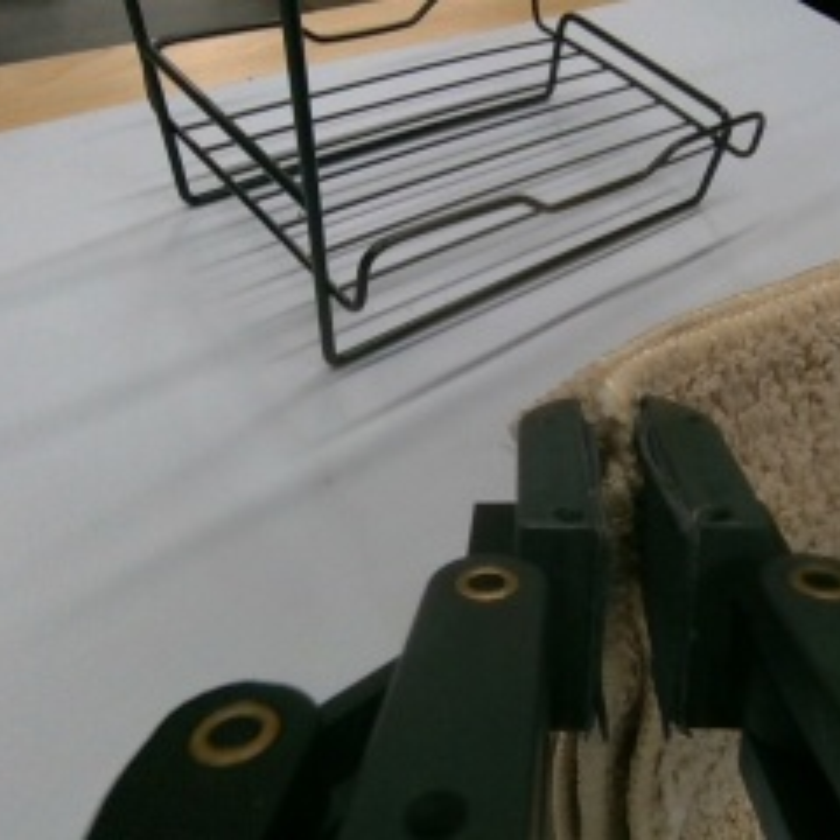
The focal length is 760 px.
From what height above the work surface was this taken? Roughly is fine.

19 centimeters

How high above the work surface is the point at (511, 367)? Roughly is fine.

0 centimeters

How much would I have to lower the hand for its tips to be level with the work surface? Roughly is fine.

10 centimeters

